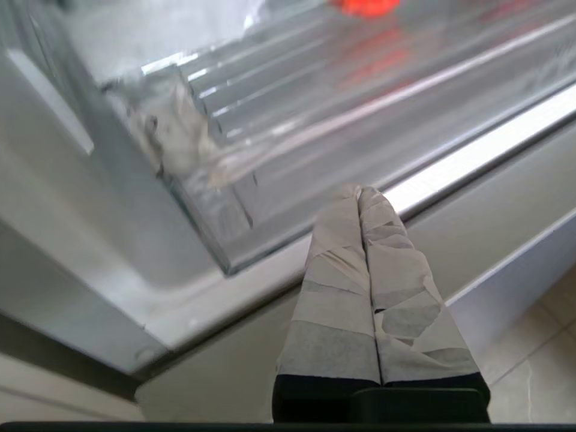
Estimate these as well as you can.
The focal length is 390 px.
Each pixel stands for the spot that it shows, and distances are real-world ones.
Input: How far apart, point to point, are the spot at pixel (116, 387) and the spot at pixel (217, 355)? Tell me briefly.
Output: The distance is about 2.6 inches.
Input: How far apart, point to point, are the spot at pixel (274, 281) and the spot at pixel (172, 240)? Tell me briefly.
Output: The distance is about 2.9 inches.
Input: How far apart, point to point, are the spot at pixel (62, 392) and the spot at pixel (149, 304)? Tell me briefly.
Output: The distance is about 2.7 inches.
